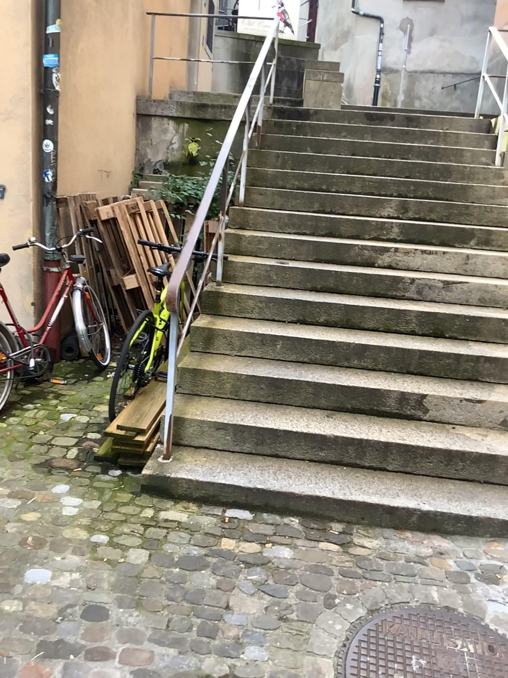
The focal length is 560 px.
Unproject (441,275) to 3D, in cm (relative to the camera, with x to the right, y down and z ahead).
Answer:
(132, -39, 394)

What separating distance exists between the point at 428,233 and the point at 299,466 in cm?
244

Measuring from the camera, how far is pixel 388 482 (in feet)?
9.04

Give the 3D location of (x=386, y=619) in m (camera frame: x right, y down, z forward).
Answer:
(0.49, 1.05, 2.06)

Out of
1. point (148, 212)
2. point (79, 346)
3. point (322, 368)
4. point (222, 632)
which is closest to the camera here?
point (222, 632)

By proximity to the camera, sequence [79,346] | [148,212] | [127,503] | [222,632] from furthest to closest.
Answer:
[148,212] > [79,346] > [127,503] > [222,632]

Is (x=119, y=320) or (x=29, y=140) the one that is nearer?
(x=29, y=140)

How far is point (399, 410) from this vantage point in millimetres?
3131

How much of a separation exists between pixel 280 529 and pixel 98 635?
92cm

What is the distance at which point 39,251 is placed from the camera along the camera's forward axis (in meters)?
4.04

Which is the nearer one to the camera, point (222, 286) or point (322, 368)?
point (322, 368)

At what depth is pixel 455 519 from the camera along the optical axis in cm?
259

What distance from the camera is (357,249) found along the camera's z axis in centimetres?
428

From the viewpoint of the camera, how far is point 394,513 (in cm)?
262

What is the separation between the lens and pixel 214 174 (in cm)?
353

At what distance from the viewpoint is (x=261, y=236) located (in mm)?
4363

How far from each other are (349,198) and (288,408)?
2.41 m

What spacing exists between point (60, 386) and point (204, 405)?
1212 millimetres

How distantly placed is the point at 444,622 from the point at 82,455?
1.88 m

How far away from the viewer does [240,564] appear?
7.46 ft

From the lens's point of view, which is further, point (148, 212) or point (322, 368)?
point (148, 212)

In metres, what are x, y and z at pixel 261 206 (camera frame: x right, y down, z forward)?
(0.08, -1.05, 4.72)

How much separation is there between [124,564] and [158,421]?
2.69ft
